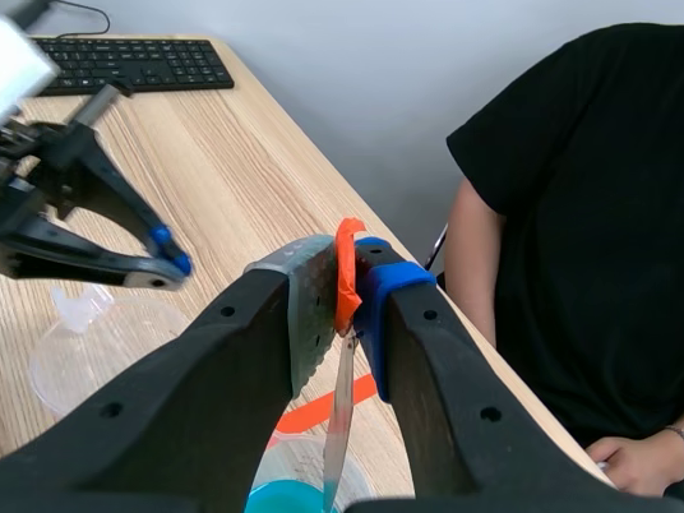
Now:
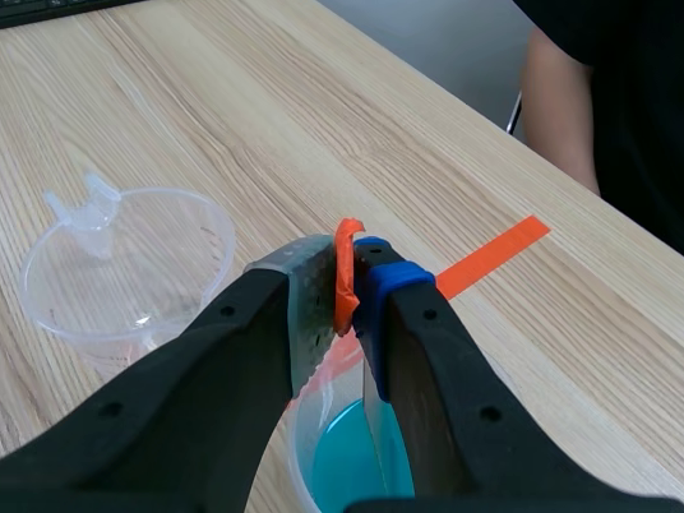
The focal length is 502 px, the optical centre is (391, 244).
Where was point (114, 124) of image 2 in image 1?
hidden
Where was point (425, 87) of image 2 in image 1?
[366, 217]
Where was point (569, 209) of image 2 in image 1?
hidden
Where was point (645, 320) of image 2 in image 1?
hidden
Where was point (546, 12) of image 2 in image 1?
[474, 170]
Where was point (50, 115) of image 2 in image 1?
hidden
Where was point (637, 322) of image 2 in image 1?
hidden
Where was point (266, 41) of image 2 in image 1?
[243, 151]
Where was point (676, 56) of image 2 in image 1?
[562, 230]
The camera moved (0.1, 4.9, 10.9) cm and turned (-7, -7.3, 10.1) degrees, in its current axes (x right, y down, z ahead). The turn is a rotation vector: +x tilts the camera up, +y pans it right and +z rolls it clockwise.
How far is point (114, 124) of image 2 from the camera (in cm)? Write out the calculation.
Same point in image 1: hidden, so can't triangulate
Estimated depth ≈ 42.7 cm
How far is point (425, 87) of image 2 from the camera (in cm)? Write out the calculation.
Same point in image 1: (366, 217)
Lens distortion: small
Corrected for the turn = (366, 217) rotated by (7, 7.3, -10.1) degrees = (420, 154)
Parallax in y = 154 - 87 = 67 px
Pixels from centre = 154 - 244 = -90 px
Depth = (focal length × move down - pixels from centre × move ahead) / parallax = (502 × 4.9 - (-90) × 10.9) / 67 = (2459.8 - (-981)) / 67 = 3440.8 / 67 = 51.4 cm
